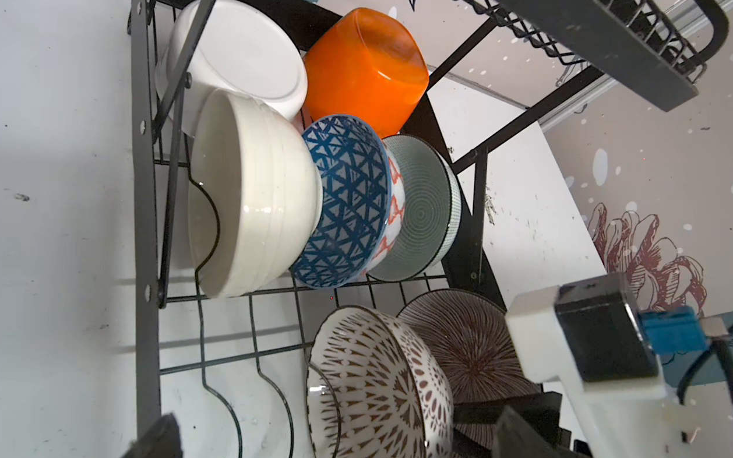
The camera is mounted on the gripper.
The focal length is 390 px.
Operator: How far is the red-patterned bowl at x=378, y=408 from where the picture was taken?
Robot: 25.5 cm
Operator: distance camera the brown-striped bowl at x=465, y=342
Robot: 31.7 cm
Operator: Which one is closer to the lens, the spot at pixel x=649, y=190 or the spot at pixel x=475, y=215, in this image?
Robot: The spot at pixel x=475, y=215
Operator: Can you see whether the spot at pixel x=391, y=43 or the spot at pixel x=526, y=67 is farther from the camera?
Robot: The spot at pixel x=526, y=67
Operator: distance camera the spot at pixel x=550, y=334
Robot: 16.5 cm
Operator: Tell me the distance from the viewpoint to the spot at pixel x=243, y=180.
Robot: 18.1 cm
Operator: How far is the brown-striped bowl at x=465, y=342 to the spot at pixel x=649, y=190?
Robot: 59.7 cm
Operator: How far is the red-patterned bowl at x=378, y=408 to the spot at pixel x=475, y=215?
Robot: 19.5 cm
